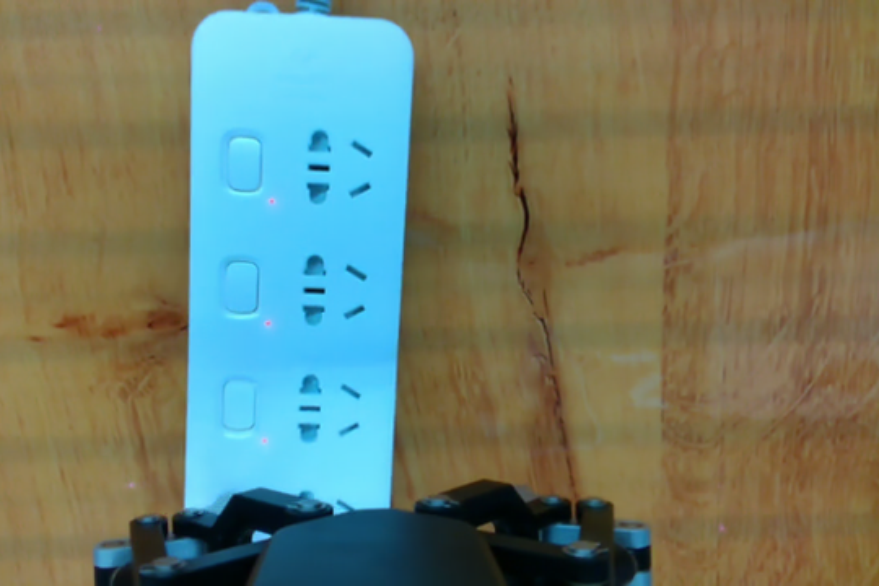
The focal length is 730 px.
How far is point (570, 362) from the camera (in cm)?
28.8
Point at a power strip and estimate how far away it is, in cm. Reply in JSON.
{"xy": [301, 75], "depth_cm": 24.4}
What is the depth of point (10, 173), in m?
0.275
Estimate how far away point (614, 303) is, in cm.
28.5
